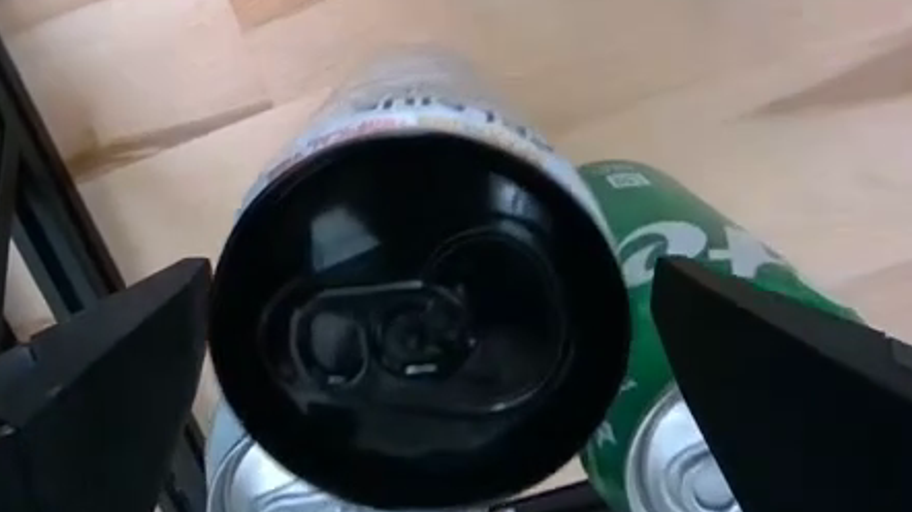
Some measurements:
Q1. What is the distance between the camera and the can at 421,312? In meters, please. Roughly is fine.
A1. About 0.09 m.

